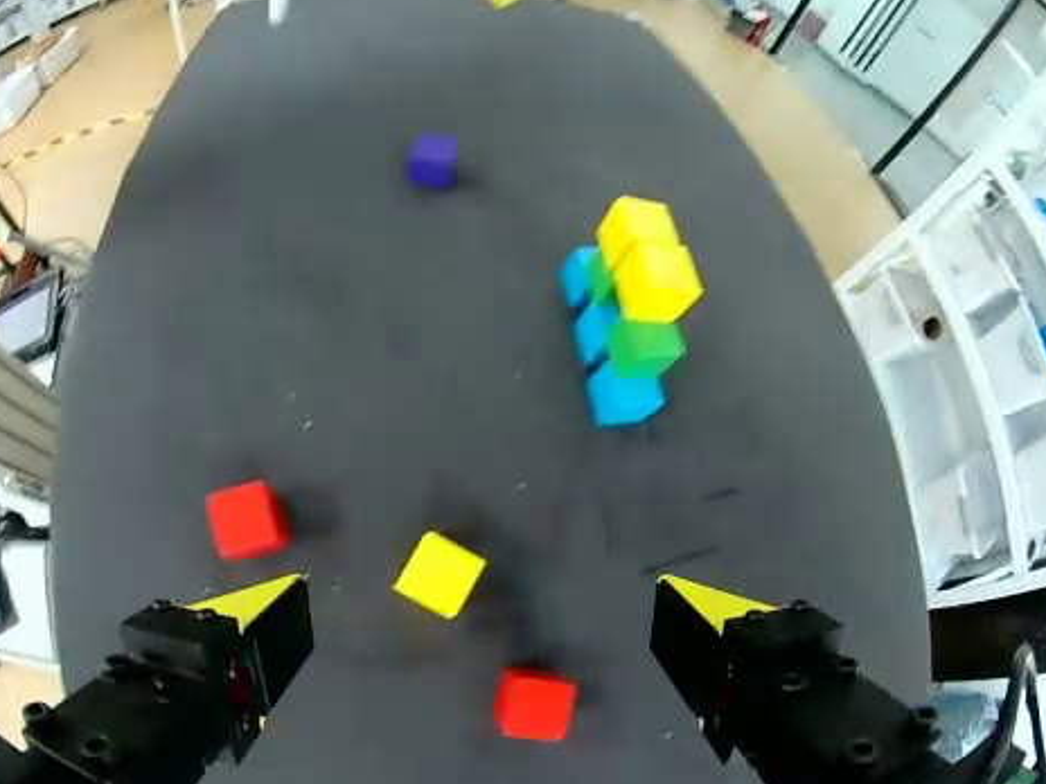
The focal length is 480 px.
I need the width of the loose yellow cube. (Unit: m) 0.034 meters
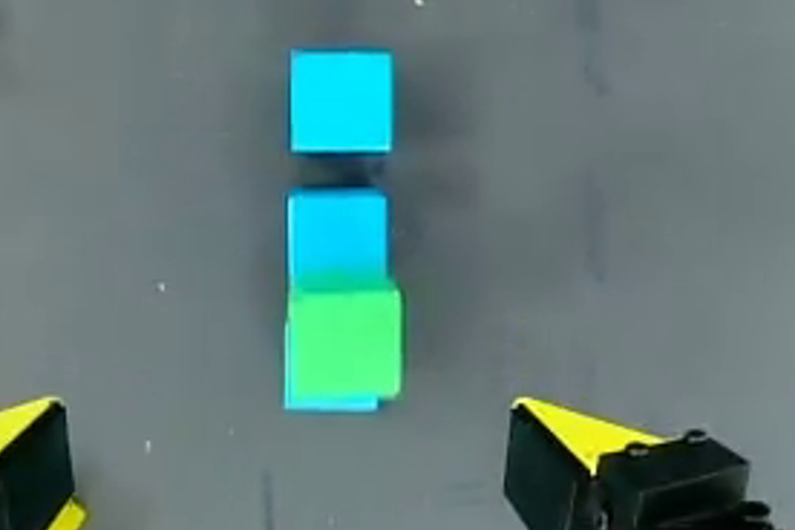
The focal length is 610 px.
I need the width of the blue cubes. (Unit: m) 0.031 meters
